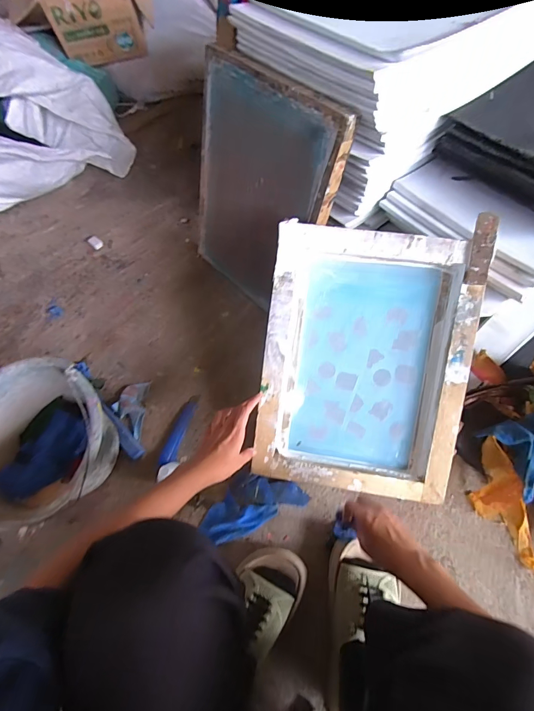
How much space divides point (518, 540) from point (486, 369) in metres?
0.299

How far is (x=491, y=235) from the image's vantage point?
528 mm

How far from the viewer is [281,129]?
562mm

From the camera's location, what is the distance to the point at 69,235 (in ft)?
3.159

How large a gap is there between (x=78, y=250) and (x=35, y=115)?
0.429m

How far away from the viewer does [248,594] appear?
1.696ft

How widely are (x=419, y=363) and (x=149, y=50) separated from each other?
4.134 feet

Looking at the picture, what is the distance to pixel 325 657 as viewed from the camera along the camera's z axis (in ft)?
1.731

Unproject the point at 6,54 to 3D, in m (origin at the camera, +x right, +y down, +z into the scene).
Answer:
(-0.655, -0.756, 0.912)

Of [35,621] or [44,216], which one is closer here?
[35,621]

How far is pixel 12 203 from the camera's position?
1005mm

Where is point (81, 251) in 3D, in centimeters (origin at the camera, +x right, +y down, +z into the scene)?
(-47.8, -26.7, 93.4)

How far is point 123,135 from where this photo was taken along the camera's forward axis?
1091mm

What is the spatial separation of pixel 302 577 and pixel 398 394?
1.064ft

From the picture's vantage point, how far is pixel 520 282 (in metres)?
0.558

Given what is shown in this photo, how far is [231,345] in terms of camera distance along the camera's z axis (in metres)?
0.760

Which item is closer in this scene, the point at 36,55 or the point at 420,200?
the point at 420,200

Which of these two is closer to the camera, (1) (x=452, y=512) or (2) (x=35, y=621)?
(2) (x=35, y=621)

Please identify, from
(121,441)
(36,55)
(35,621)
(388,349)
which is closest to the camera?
(35,621)

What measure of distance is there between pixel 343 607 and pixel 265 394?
325 mm

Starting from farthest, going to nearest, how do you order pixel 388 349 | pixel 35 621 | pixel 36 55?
pixel 36 55 → pixel 388 349 → pixel 35 621

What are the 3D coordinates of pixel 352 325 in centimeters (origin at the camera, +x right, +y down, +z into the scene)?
(14.4, -5.1, 61.1)

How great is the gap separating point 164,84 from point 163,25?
0.176 metres
